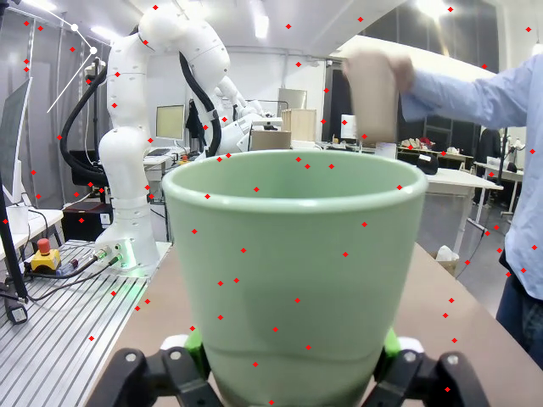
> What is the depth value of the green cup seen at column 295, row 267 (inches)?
I'd estimate 2.5 in.
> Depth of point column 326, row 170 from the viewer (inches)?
It's 4.6 in away.
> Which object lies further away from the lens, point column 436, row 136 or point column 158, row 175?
Point column 436, row 136, I'd say.
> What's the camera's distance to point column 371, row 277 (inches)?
Somewhere near 2.7 in.
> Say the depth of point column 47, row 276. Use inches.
26.9 in from the camera.
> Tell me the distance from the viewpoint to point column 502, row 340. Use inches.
Estimated at 13.7 in.
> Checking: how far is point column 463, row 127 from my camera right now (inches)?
Point column 463, row 127 sits about 230.3 in away.
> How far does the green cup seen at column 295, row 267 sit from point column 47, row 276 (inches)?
Looks like 35.7 in.
